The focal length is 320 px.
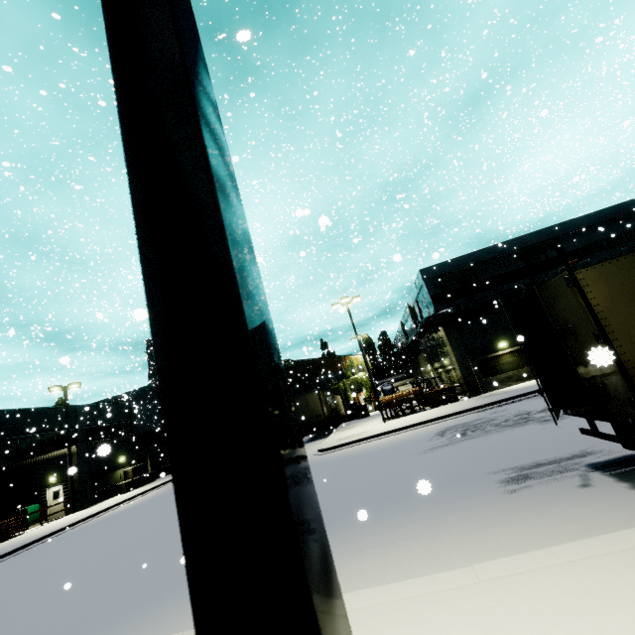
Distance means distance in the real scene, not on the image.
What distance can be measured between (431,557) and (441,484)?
3.48 meters

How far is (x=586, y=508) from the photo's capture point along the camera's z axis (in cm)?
536

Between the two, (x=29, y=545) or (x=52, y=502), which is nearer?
(x=29, y=545)

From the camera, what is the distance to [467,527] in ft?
19.3

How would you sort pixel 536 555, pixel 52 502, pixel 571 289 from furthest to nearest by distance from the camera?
1. pixel 52 502
2. pixel 571 289
3. pixel 536 555

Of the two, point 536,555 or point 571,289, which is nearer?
point 536,555

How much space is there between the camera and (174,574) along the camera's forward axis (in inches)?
304

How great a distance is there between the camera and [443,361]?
30.3 m

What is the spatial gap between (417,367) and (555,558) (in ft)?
147

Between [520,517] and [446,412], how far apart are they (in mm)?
14755

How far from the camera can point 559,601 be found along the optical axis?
3.31 meters

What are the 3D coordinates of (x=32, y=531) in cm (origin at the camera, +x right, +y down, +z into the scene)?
(-1904, 1427, 2119)

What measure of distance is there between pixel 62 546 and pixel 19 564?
4.83ft

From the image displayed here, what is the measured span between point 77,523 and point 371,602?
23925mm

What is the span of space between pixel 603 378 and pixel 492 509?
3.22 m

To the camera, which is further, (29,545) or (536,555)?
(29,545)

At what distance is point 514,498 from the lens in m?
6.48

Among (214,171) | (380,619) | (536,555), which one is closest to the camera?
(214,171)

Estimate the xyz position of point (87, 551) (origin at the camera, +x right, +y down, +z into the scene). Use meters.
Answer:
(-9.09, 9.25, 12.56)

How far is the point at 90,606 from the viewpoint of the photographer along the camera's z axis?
287 inches

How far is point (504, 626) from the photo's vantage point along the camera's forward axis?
126 inches

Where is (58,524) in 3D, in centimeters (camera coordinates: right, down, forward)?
(-1705, 1359, 2086)

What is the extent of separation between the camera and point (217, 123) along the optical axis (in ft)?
2.63
